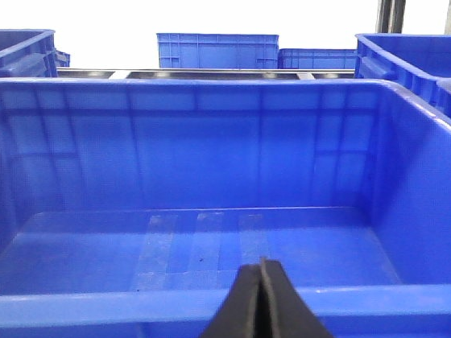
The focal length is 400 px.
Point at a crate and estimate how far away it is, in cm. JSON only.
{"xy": [180, 50], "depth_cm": 141.3}
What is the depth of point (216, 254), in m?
0.420
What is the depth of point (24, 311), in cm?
14.4
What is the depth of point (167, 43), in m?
1.399
